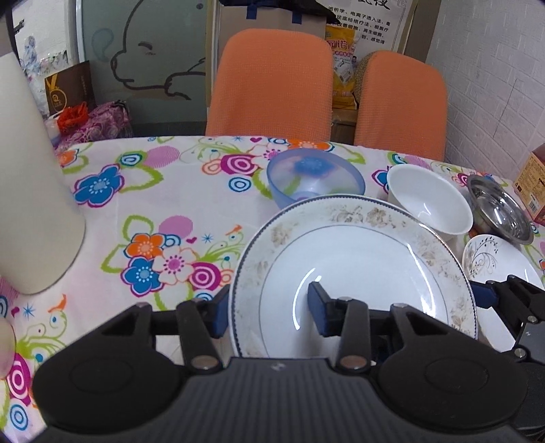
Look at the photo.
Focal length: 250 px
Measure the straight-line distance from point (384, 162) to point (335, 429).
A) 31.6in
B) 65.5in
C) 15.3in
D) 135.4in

C)

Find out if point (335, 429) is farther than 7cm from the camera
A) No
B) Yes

A)

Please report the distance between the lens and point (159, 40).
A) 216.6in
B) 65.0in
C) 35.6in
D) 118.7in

C)

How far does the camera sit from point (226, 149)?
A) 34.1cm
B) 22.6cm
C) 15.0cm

A)

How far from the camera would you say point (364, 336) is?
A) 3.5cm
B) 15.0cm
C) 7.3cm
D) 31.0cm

C)

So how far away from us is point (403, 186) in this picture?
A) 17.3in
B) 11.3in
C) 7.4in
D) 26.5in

B)

